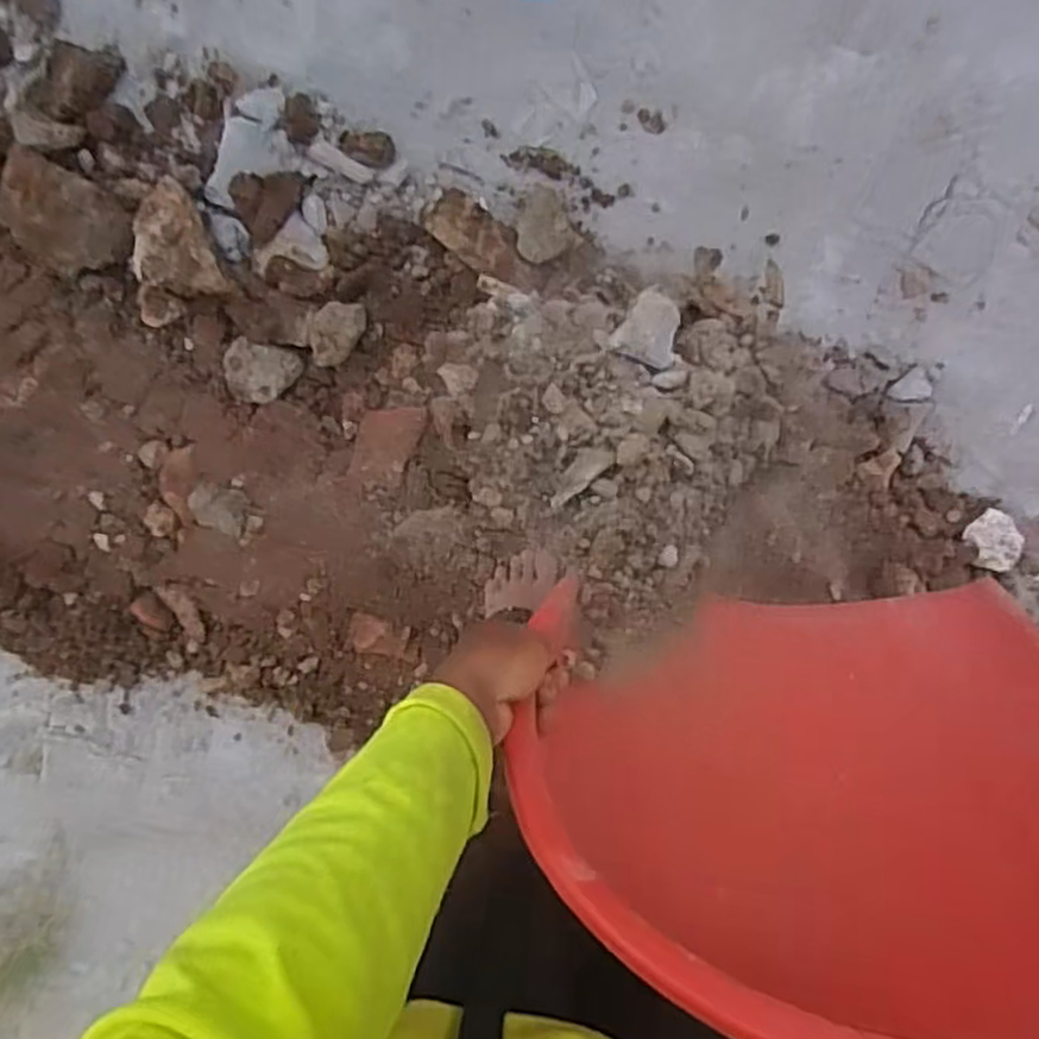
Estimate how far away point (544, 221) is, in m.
1.075
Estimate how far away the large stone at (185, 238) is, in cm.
103.0
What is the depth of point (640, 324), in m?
0.786
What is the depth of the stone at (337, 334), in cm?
106.0
